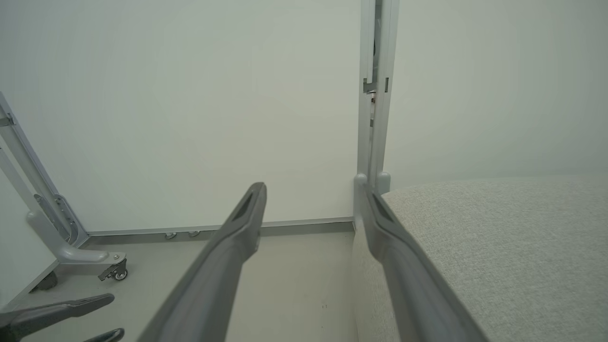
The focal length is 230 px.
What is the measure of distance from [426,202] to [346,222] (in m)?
0.500

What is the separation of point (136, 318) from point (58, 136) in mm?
548

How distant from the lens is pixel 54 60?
53.4 centimetres

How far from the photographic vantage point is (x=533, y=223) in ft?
0.908

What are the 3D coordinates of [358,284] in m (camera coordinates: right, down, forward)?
(0.091, 0.188, 0.385)

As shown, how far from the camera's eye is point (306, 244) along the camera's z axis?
2.490 ft

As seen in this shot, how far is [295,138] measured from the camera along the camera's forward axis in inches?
24.93

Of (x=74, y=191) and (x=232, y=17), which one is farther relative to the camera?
(x=74, y=191)

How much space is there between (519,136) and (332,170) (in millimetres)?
525

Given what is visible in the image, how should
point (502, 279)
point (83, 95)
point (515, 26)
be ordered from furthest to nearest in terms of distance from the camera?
point (83, 95)
point (515, 26)
point (502, 279)

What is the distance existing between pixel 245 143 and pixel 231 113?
87 millimetres

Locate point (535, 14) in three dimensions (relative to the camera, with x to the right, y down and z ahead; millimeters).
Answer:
(528, -357, 493)

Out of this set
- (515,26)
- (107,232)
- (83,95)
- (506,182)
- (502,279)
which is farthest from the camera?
(107,232)

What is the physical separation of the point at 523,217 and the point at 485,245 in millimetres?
81

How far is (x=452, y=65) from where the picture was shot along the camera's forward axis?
548mm

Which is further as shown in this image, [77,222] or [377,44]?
[77,222]

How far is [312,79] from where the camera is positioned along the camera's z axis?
56.6 cm

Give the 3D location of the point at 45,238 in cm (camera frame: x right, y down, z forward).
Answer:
(-73.8, 19.3, 62.4)

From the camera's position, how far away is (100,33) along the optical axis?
0.512m

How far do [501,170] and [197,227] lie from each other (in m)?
0.960

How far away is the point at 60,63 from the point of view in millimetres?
538

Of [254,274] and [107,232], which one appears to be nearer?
[254,274]

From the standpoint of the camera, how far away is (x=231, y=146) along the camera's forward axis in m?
0.643
